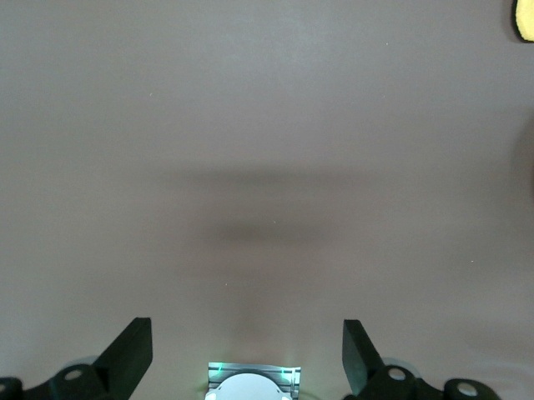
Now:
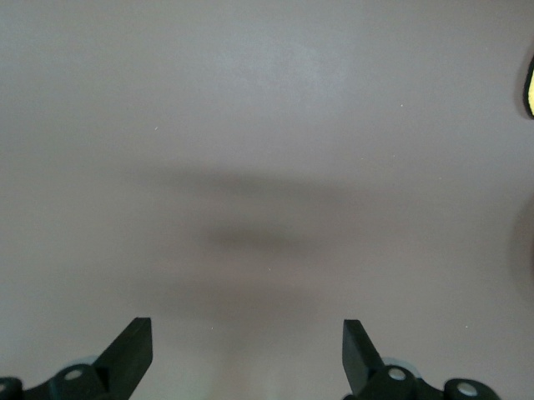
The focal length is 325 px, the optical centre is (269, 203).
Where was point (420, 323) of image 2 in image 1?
[425, 262]
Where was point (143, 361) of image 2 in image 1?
on the gripper
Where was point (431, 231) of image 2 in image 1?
[428, 168]
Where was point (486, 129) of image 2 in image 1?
[474, 59]
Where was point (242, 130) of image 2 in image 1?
[232, 87]
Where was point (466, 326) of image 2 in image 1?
[472, 260]
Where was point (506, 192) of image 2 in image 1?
[501, 122]
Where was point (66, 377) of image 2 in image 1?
on the gripper
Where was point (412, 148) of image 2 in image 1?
[401, 87]
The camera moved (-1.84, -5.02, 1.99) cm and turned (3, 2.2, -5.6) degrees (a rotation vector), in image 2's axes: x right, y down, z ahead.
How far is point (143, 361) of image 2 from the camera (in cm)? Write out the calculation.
Same point in image 1: it moves with the camera, so can't triangulate
Depth ≈ 14.1 cm
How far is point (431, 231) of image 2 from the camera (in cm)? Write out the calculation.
Same point in image 1: (428, 168)
Lens distortion: small
Corrected for the turn = (428, 168) rotated by (-3, -2.2, 5.6) degrees = (414, 200)
Parallax in y = 200 − 231 = -31 px
Pixels from centre = 200 − 203 = -3 px
Depth = (focal length × move down − pixels from centre × move ahead) / parallax = (325 × (-5.02) − (-3) × 1.99) / (-31) = (-1631.5 − (-5.97)) / (-31) = -1625.53 / (-31) = 52.4 cm
